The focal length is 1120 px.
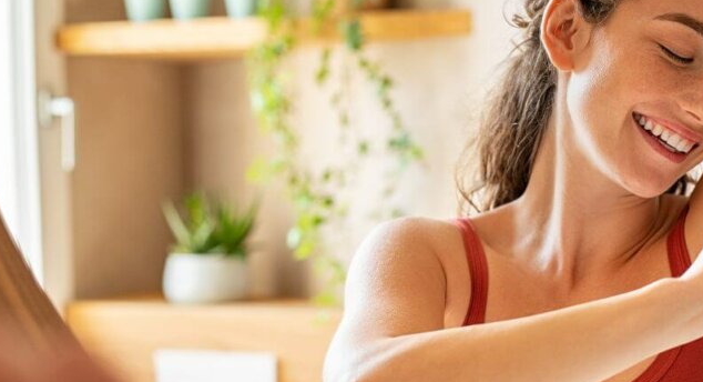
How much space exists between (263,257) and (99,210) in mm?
326

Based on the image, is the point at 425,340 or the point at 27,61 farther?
the point at 27,61

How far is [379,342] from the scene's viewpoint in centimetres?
69

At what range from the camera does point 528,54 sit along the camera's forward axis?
1.00 meters

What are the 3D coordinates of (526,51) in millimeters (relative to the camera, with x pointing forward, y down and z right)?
(1010, -126, 158)

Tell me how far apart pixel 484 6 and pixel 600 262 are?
37.0 inches

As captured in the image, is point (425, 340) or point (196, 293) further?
point (196, 293)

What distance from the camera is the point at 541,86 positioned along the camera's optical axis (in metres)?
0.99

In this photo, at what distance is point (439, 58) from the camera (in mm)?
1907

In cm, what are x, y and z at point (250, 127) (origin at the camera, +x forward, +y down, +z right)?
(219, -12, -20)

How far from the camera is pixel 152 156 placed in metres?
2.25

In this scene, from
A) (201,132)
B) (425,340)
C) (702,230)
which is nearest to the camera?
(425,340)

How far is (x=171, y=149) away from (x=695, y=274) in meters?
1.77

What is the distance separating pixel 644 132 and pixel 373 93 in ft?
4.03

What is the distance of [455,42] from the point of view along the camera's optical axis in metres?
1.88

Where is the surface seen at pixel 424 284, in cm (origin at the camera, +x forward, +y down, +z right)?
(85, 7, 5)

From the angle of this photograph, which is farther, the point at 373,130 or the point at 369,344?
the point at 373,130

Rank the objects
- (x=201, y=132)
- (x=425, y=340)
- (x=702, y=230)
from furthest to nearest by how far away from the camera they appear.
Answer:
(x=201, y=132) > (x=702, y=230) > (x=425, y=340)

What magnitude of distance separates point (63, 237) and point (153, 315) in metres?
0.25

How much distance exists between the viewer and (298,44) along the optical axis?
1967 millimetres

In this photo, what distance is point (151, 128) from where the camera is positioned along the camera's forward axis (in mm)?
2234

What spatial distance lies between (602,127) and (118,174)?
152cm

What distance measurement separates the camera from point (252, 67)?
2.10 metres
